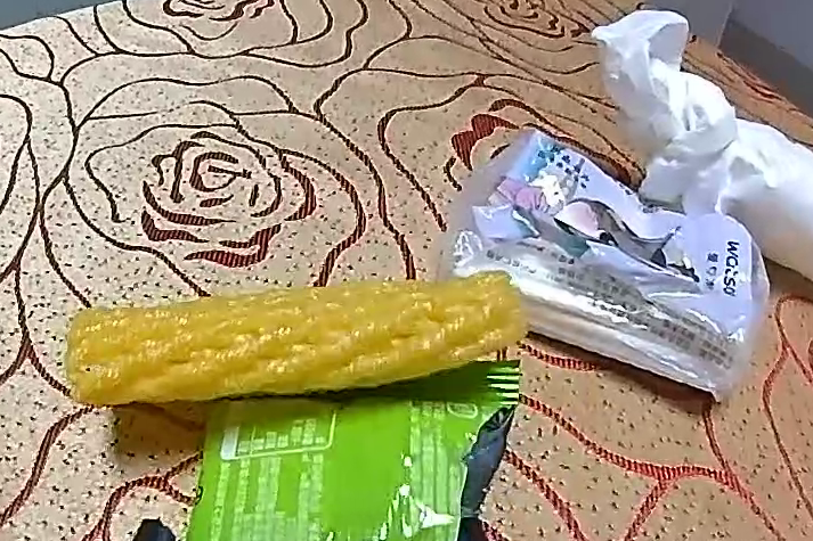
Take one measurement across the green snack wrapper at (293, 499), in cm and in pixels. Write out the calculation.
True span ≈ 4.6 cm
Edge pixels: (201, 481), (457, 531)
Apparent span = √((457 - 201)² + (531 - 481)²) = 261 px
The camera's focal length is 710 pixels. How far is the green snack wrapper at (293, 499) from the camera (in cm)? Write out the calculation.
Distance from the camera = focal length × true span / apparent span = 710 × 4.6 / 261 = 12.5 cm
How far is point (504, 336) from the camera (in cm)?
12.9
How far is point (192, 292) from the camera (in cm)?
16.8
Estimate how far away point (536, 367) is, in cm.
15.4
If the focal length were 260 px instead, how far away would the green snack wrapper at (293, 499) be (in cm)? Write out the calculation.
Distance from the camera = focal length × true span / apparent span = 260 × 4.6 / 261 = 4.6 cm
